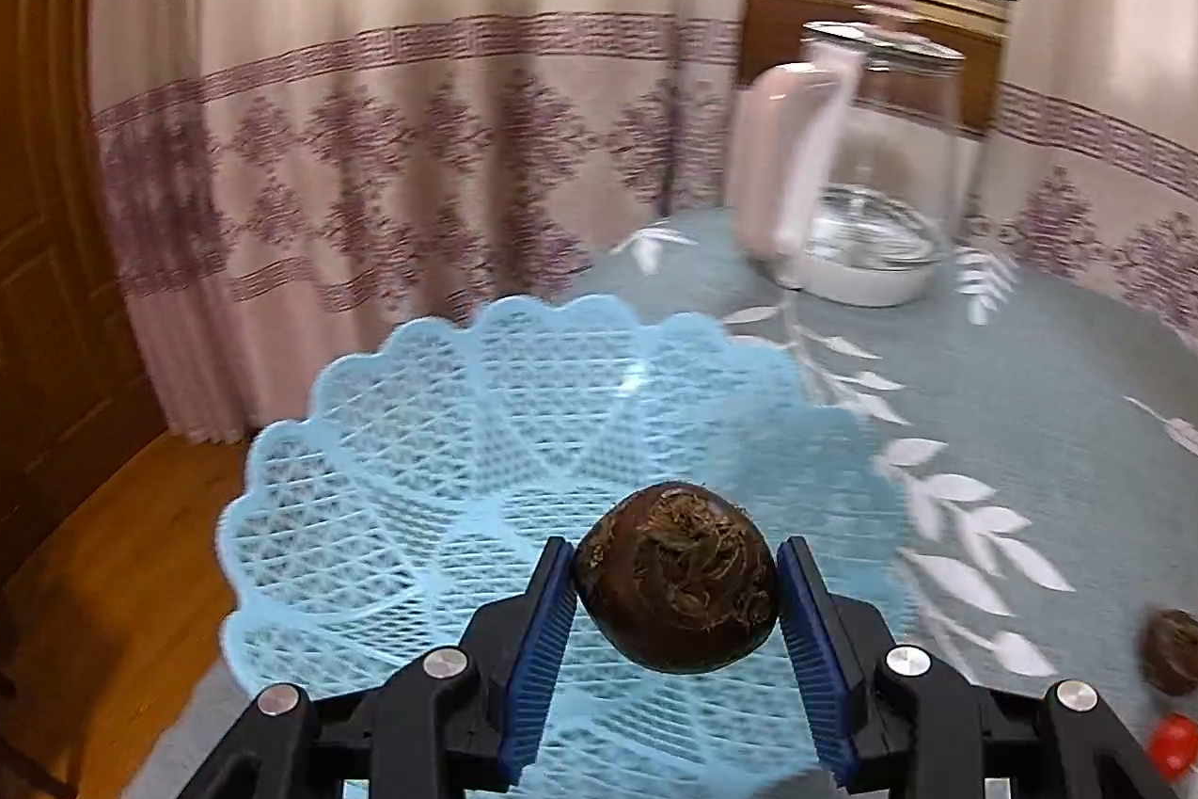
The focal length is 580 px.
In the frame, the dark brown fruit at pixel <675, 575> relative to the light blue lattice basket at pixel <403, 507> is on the right.
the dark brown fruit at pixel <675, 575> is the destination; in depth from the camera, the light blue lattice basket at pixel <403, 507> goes closer
